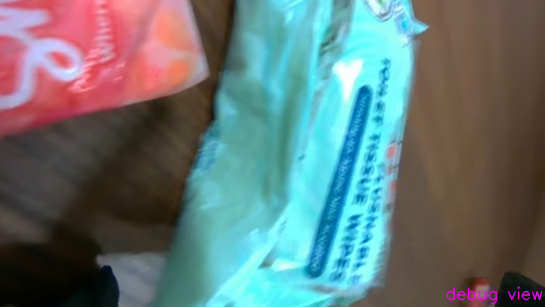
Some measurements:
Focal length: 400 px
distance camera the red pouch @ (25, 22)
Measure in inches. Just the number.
2.0
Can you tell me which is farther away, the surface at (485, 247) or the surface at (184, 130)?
surface at (485, 247)
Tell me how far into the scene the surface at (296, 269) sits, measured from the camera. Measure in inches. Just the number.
3.9
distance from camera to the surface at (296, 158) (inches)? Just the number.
3.8
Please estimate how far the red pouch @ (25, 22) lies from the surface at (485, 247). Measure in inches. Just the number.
18.2
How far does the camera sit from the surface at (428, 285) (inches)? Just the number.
11.5
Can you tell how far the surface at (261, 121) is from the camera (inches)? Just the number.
4.0
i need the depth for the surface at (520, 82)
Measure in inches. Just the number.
14.9
